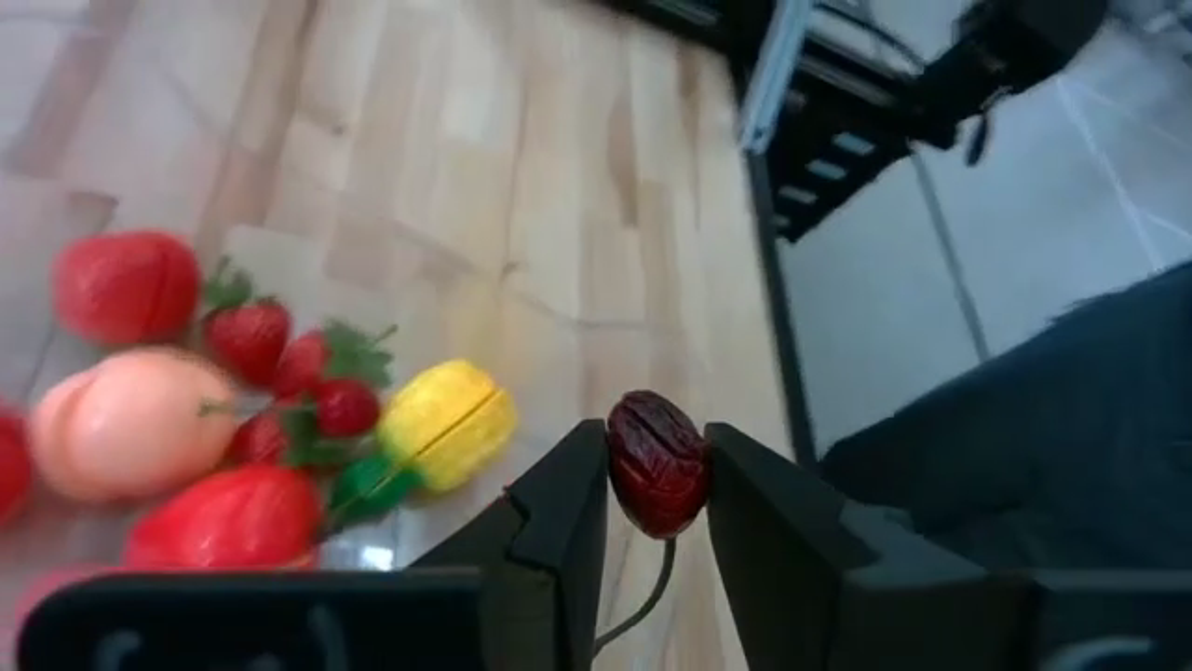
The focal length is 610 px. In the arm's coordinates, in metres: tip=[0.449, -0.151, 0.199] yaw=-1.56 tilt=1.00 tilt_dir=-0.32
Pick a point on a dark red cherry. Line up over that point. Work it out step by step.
Dark red cherry: at (656, 463)
Where the gripper would land: (656, 447)
Offset right in the picture ≈ -0.006 m
Offset up in the picture ≈ -0.008 m
Picture right, in the arm's axes = (cos(yaw), sin(yaw)) = (cos(-1.56), sin(-1.56)) = (0.011, -1.000)
Picture up, in the arm's axes = (-sin(yaw), cos(yaw)) = (1.000, 0.011)
Move = offset right × picture right + offset up × picture up = -0.006 × (0.011, -1.000) + (-0.008) × (1.000, 0.011) = (-0.008, 0.006) m
New position = tip + move = (0.449, -0.151) + (-0.008, 0.006) = (0.441, -0.145) m
Length of the move = √((-0.008)² + 0.006²) = 0.010 m
Lined up to begin with (within 0.02 m)? 0.010 < 0.02, so yes
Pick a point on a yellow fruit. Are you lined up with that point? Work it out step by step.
Yellow fruit: at (447, 420)
Where the gripper would land: (656, 447)
Offset right in the picture ≈ -0.012 m
Offset up in the picture ≈ 0.060 m
Picture right, in the arm's axes = (cos(yaw), sin(yaw)) = (cos(-1.56), sin(-1.56)) = (0.011, -1.000)
Picture up, in the arm's axes = (-sin(yaw), cos(yaw)) = (1.000, 0.011)
Move = offset right × picture right + offset up × picture up = -0.012 × (0.011, -1.000) + 0.060 × (1.000, 0.011) = (0.060, 0.013) m
New position = tip + move = (0.449, -0.151) + (0.060, 0.013) = (0.509, -0.138) m
Length of the move = √(0.060² + 0.013²) = 0.061 m
Lined up (within 0.02 m)? 0.061 ≥ 0.02, so no
